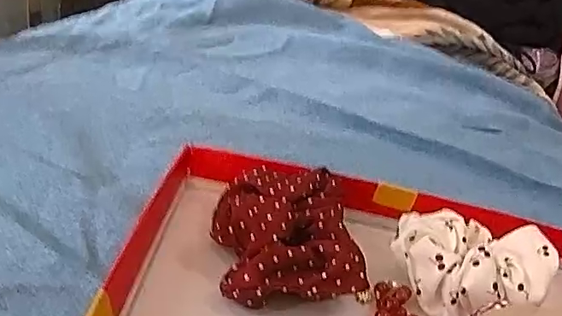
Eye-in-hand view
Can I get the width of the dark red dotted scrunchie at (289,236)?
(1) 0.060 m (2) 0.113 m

1

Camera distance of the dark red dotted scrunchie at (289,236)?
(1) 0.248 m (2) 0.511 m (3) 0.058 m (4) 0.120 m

1

